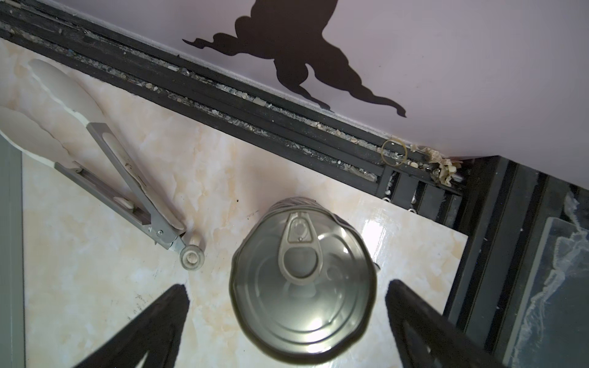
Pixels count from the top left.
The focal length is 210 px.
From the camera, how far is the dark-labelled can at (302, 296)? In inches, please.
Estimated at 4.1 inches.

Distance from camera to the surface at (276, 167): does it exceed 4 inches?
yes

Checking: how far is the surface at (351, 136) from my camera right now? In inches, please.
Its depth is about 10.3 inches.

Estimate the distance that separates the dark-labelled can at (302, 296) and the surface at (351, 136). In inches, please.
Somewhere around 7.9 inches.

